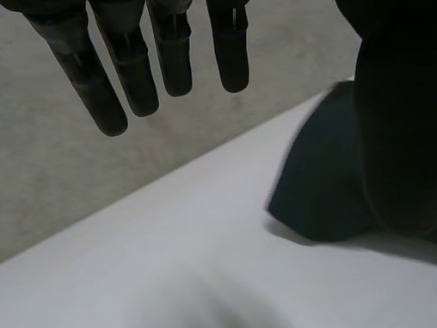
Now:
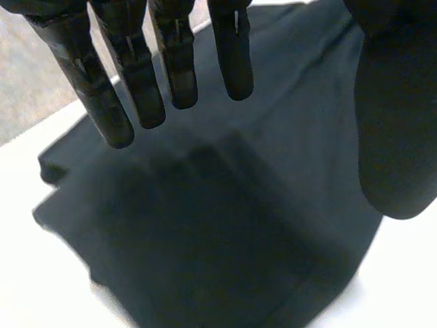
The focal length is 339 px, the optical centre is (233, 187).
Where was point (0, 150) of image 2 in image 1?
[42, 243]
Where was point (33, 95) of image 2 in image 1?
[84, 189]
